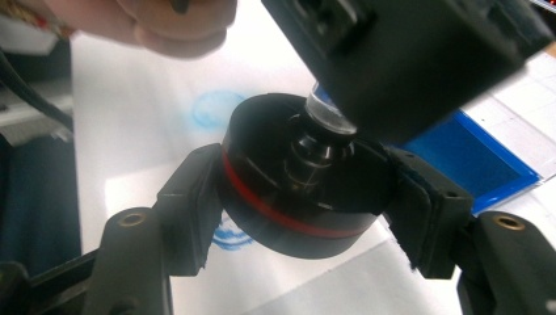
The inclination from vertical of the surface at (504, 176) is 88 degrees.
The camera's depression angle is 51 degrees.
